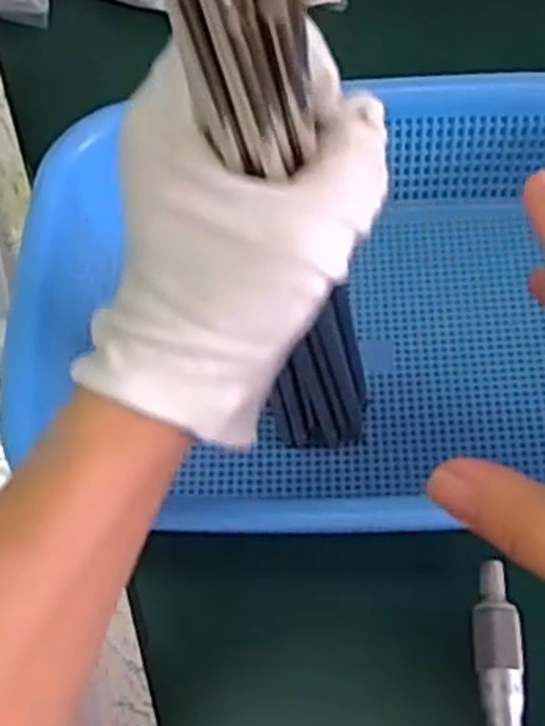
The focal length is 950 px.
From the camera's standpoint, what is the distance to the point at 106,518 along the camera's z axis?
0.882ft

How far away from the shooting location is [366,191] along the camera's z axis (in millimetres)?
253

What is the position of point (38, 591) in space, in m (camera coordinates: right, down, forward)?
(-0.065, 0.064, 0.263)

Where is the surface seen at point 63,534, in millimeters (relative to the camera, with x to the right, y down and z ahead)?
(-58, 48, 263)

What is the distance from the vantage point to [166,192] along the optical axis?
250 millimetres

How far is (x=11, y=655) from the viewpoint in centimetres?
26.3

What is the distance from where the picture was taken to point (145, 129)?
0.251 meters

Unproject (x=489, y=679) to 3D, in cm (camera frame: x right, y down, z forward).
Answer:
(8.2, 12.1, 35.8)

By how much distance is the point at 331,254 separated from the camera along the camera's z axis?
24.9 centimetres

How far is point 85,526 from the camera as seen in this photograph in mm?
266

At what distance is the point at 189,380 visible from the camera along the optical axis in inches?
10.24

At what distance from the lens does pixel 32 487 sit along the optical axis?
270 mm
